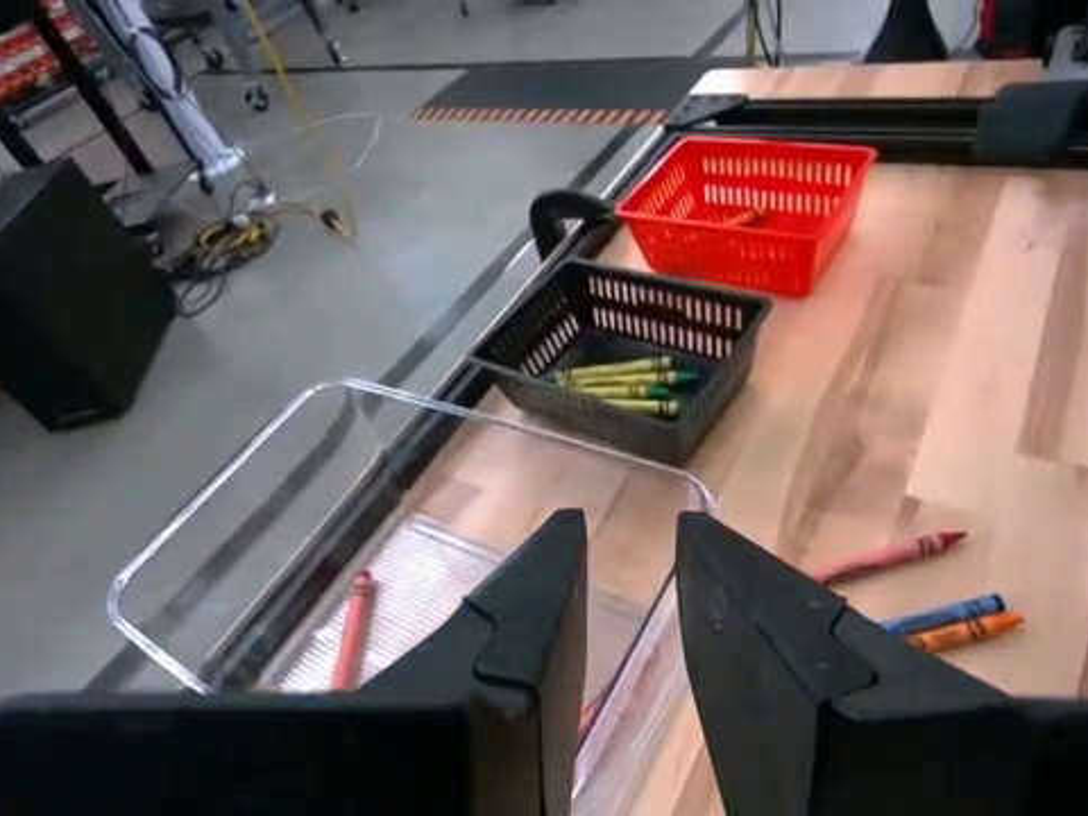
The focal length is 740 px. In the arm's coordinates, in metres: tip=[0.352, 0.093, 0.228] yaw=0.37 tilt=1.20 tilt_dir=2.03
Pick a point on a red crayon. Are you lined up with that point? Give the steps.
Red crayon: pixel (935, 542)
Where the gripper would land if it went straight down: below the image
Offset right in the image: about 0.116 m
Offset up in the image: about 0.150 m
Image right, in the arm's axes = (cos(yaw), sin(yaw)) = (cos(0.37), sin(0.37)) = (0.932, 0.362)
Image up, in the arm's axes = (-sin(yaw), cos(yaw)) = (-0.362, 0.932)
Move = offset right * image right + offset up * image up = 0.116 * (0.932, 0.362) + 0.150 * (-0.362, 0.932) = (0.054, 0.182) m
New position = tip + move = (0.352, 0.093) + (0.054, 0.182) = (0.406, 0.275) m
Distance to move = sqrt(0.054^2 + 0.182^2) = 0.190 m
Lined up (within 0.02 m)? 0.190 >= 0.02, so no
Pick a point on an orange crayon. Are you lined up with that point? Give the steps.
Orange crayon: pixel (964, 633)
Where the gripper would land if it went straight down: below the image
Offset right in the image: about 0.112 m
Offset up in the image: about 0.104 m
Image right, in the arm's axes = (cos(yaw), sin(yaw)) = (cos(0.37), sin(0.37)) = (0.932, 0.362)
Image up, in the arm's axes = (-sin(yaw), cos(yaw)) = (-0.362, 0.932)
Move = offset right * image right + offset up * image up = 0.112 * (0.932, 0.362) + 0.104 * (-0.362, 0.932) = (0.067, 0.137) m
New position = tip + move = (0.352, 0.093) + (0.067, 0.137) = (0.419, 0.230) m
Distance to move = sqrt(0.067^2 + 0.137^2) = 0.153 m
Lined up (within 0.02 m)? 0.153 >= 0.02, so no
